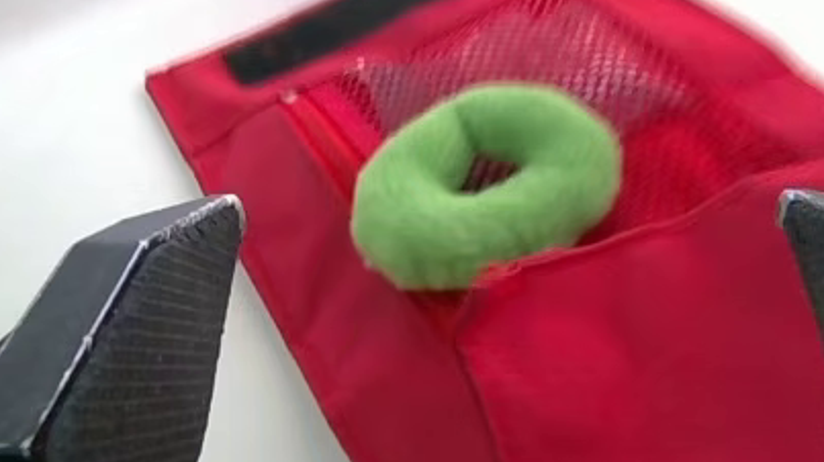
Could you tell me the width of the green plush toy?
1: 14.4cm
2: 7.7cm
2: 7.7cm
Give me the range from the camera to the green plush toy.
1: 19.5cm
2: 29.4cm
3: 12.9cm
1: 19.5cm
